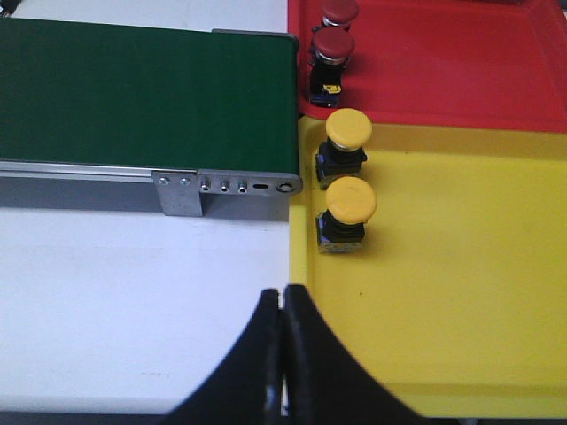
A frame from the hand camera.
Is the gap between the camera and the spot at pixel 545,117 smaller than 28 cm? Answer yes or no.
No

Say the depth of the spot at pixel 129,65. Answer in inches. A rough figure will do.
Roughly 15 in from the viewpoint.

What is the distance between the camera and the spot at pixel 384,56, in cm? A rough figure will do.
50 cm from the camera.

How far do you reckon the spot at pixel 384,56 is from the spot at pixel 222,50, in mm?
The distance is about 203 mm.

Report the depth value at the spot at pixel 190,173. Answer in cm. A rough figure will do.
Around 33 cm.

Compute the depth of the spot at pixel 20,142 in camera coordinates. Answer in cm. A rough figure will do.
It's about 33 cm away.

